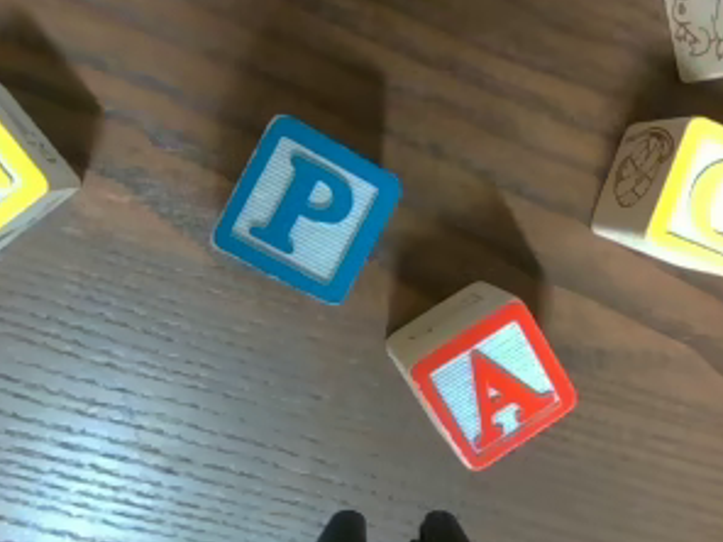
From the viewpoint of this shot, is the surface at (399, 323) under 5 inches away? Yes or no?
no
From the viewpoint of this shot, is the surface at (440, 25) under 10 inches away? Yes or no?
yes
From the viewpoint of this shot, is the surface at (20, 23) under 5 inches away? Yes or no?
no
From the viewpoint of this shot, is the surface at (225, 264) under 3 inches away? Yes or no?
no
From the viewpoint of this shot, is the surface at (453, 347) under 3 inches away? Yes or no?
no
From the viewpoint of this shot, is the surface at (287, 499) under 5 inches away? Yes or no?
no
